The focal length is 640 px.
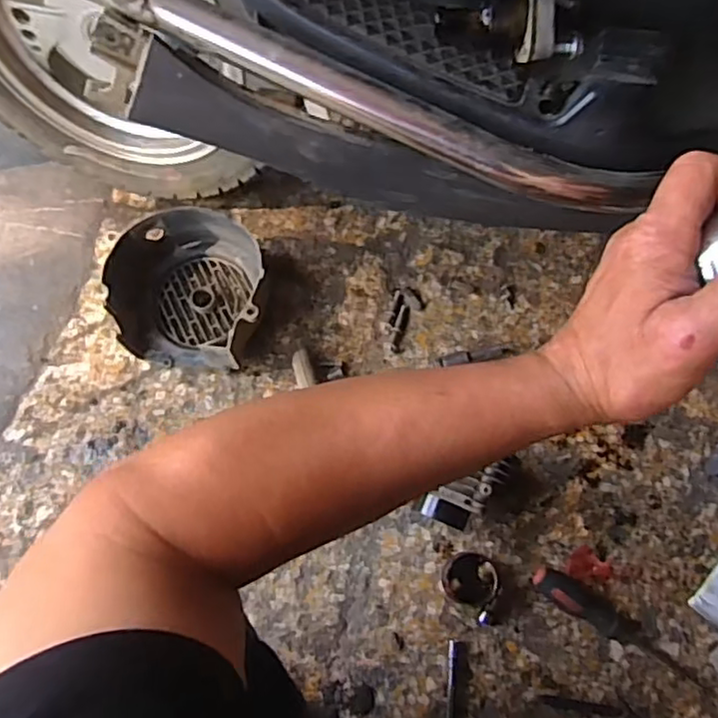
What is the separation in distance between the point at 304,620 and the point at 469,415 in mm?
447

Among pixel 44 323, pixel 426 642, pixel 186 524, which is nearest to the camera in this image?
pixel 186 524

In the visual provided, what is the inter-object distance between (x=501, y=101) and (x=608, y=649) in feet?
1.780

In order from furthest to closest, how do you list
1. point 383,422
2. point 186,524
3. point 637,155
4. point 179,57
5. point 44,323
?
point 44,323, point 637,155, point 179,57, point 383,422, point 186,524

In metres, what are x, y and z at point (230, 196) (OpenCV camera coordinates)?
(-0.156, -0.197, 0.793)

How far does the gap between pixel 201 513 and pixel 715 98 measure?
39.2 centimetres

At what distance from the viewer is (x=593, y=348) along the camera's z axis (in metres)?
0.280

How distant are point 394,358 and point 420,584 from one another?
25.0 cm

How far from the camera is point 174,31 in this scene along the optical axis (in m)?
0.321

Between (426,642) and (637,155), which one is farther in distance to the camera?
(426,642)

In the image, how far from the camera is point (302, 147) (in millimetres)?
353

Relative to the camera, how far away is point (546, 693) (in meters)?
0.609

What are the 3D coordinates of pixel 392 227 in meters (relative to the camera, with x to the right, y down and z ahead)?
(0.042, -0.159, 0.784)

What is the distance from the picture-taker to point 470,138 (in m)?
0.330

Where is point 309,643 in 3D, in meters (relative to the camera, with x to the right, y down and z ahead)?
(-0.051, 0.292, 0.636)

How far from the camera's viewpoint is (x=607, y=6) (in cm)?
36.2

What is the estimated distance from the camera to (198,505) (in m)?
0.261

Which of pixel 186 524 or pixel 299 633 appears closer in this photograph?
pixel 186 524

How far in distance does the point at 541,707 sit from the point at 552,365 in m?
0.475

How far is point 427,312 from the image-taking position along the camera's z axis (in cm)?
74.4

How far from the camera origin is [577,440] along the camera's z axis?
0.691 metres

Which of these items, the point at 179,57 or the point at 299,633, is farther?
the point at 299,633

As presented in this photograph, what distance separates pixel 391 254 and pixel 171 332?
27.4 centimetres
